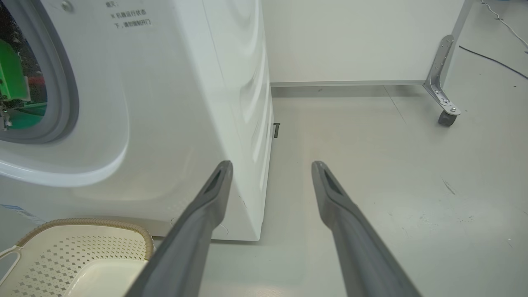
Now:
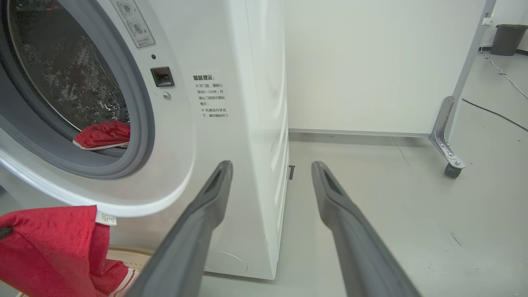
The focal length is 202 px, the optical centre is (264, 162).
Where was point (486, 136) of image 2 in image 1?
[483, 82]
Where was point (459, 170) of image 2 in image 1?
[454, 117]
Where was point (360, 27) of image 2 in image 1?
out of view
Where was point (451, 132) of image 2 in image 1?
[446, 78]
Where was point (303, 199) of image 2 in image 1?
[289, 157]
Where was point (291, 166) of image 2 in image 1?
[276, 124]
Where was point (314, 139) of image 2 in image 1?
[300, 93]
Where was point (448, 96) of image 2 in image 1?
[447, 35]
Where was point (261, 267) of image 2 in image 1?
[243, 230]
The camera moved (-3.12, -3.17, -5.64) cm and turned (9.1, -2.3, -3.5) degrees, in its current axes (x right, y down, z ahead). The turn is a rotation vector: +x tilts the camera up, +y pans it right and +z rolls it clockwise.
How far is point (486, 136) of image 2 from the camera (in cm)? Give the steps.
Match in image 1: (483, 82)
Lens distortion: too large to triangulate
Depth by eye ≈ 82.2 cm
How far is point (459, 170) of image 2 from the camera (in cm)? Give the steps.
Match in image 1: (454, 117)
Lens distortion: too large to triangulate
Depth by eye ≈ 63.2 cm
